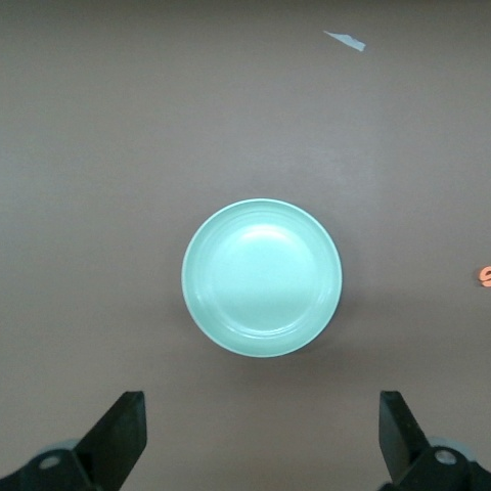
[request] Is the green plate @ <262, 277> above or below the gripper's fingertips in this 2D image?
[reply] above
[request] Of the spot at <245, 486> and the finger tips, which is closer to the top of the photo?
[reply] the finger tips
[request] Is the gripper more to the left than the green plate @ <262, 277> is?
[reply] no
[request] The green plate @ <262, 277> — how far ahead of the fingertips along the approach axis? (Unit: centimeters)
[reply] about 34.9 centimetres
